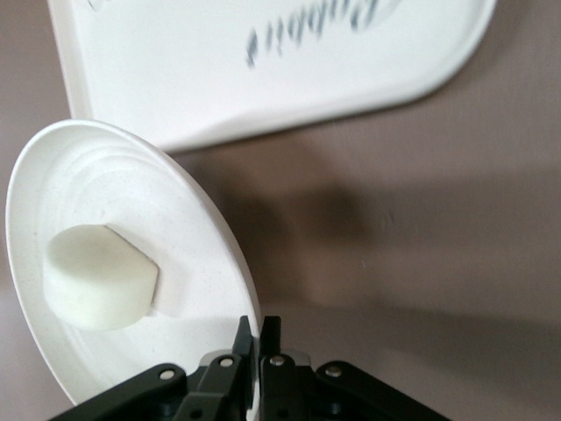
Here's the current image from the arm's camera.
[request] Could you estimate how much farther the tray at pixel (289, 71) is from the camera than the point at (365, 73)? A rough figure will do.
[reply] 1 in
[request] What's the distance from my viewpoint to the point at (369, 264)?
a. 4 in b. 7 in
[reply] b
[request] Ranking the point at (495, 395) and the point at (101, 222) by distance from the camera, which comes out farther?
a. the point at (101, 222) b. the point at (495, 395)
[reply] a
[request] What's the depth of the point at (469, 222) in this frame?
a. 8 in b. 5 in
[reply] b
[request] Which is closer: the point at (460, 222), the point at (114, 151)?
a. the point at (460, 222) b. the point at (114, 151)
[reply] a
